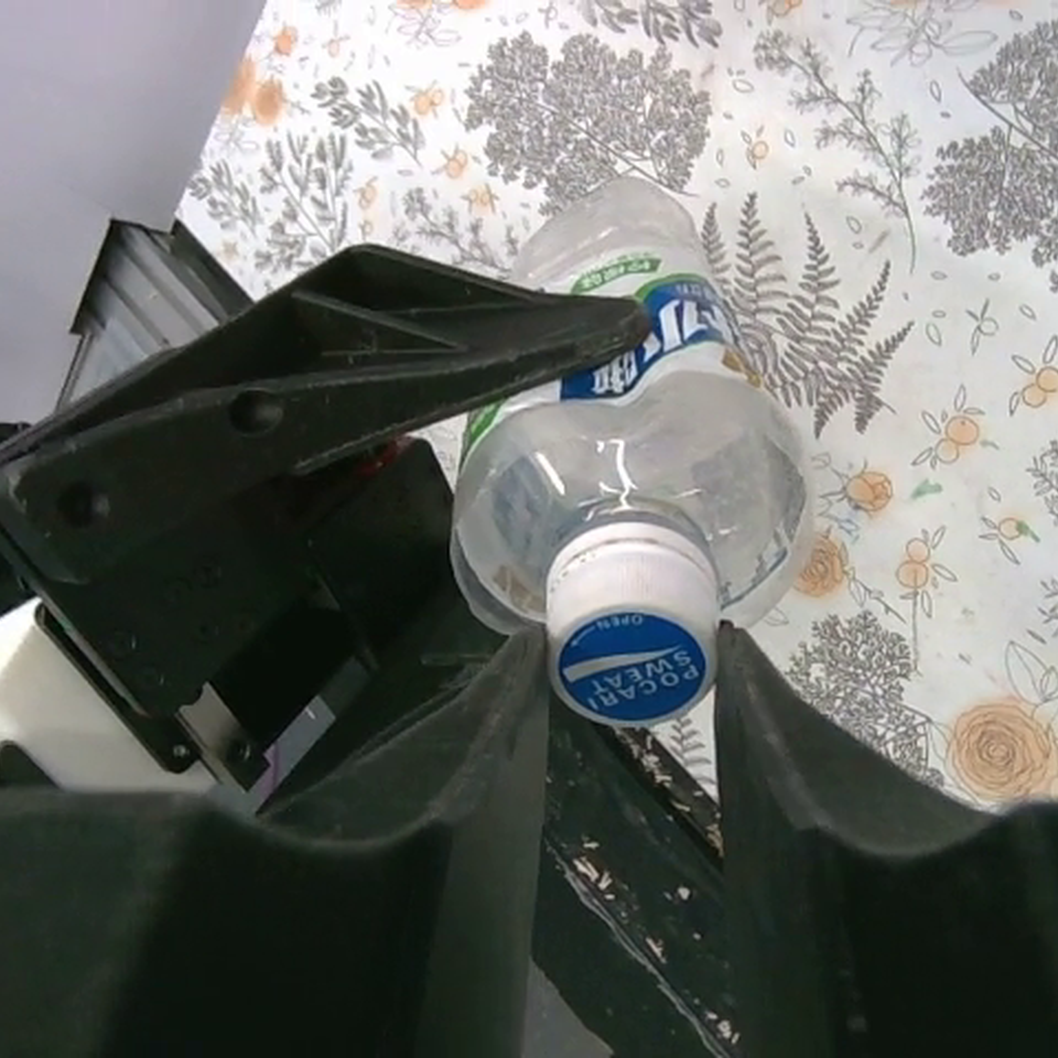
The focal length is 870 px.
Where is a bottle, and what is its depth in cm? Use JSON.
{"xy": [631, 508], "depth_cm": 15.7}
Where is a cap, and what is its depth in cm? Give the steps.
Position in the image: (631, 585)
Opposite edges: (633, 523), (633, 724)
Size in the image = 724 - 523 = 201 px
Actual size ≈ 3.4 cm
Distance from the camera = focal length × actual size / size in the image = 870 × 3.4 / 201 = 14.7 cm
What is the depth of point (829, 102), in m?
0.37
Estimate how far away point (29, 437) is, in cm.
14.8
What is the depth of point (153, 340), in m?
0.62
